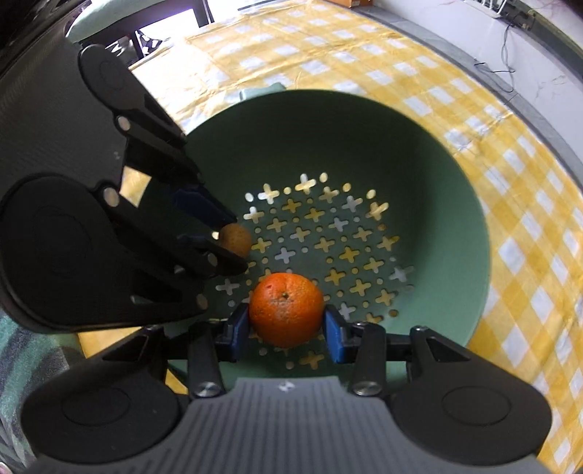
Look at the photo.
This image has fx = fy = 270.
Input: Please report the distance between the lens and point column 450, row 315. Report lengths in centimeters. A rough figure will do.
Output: approximately 12 centimeters
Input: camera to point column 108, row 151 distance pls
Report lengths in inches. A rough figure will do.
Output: approximately 3 inches
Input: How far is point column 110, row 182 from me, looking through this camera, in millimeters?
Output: approximately 81 millimeters
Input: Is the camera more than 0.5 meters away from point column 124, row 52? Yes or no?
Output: yes
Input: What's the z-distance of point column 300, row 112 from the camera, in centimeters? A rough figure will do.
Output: approximately 17 centimeters
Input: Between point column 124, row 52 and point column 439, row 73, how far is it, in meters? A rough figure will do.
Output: approximately 1.52 meters
